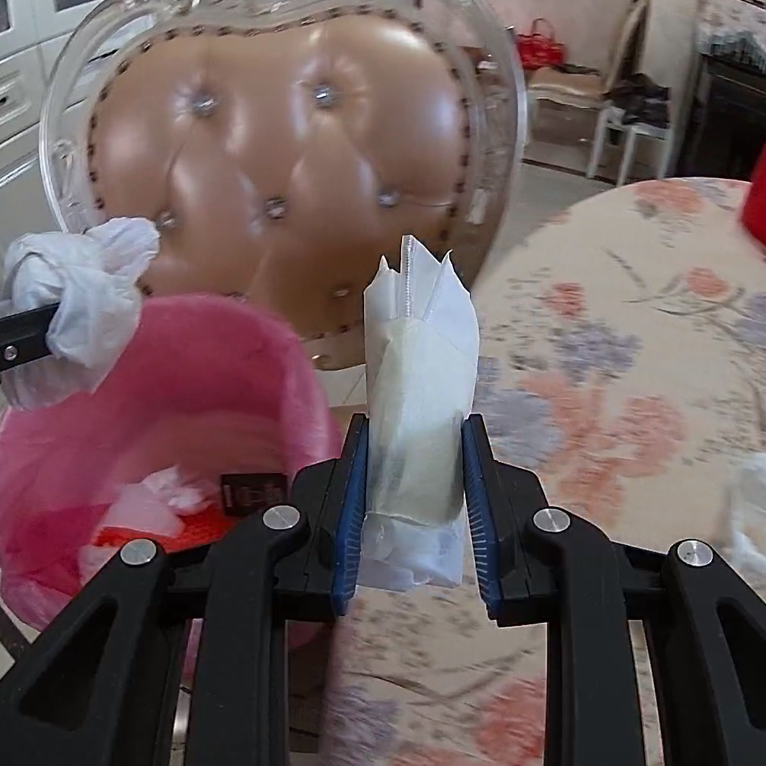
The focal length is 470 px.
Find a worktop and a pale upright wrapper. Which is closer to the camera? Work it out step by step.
Worktop: pixel (758, 362), depth: about 33.1 cm
Pale upright wrapper: pixel (419, 377), depth: about 12.1 cm
Depths: 12.1 < 33.1
Answer: pale upright wrapper
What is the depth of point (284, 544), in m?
0.07
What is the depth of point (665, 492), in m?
0.25
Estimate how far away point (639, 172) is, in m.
2.31
